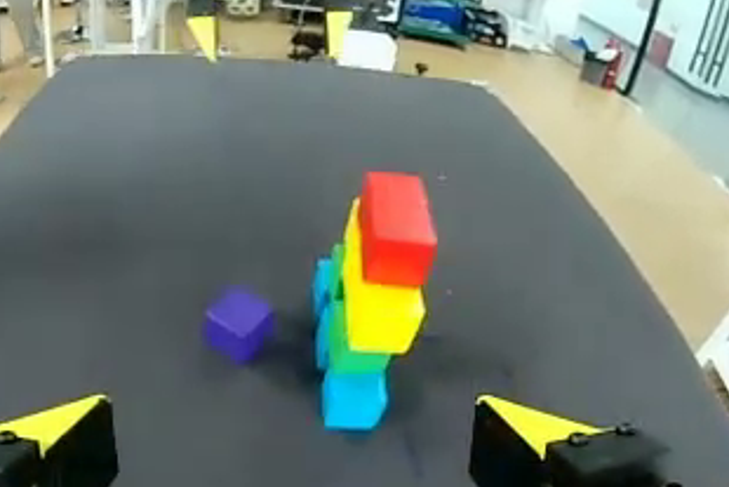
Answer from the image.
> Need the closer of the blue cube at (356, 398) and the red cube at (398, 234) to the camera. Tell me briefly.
The red cube, I think.
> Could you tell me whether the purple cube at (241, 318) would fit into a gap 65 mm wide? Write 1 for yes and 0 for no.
1
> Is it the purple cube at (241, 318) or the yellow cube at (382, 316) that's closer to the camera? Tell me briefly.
Going with the yellow cube.
